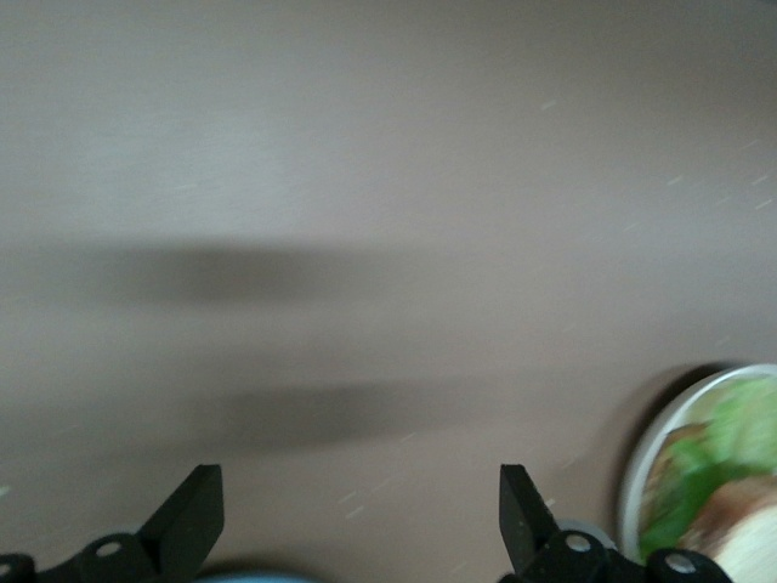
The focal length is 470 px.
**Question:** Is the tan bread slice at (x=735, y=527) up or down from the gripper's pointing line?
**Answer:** down

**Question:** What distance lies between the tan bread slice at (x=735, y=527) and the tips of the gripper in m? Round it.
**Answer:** 0.28

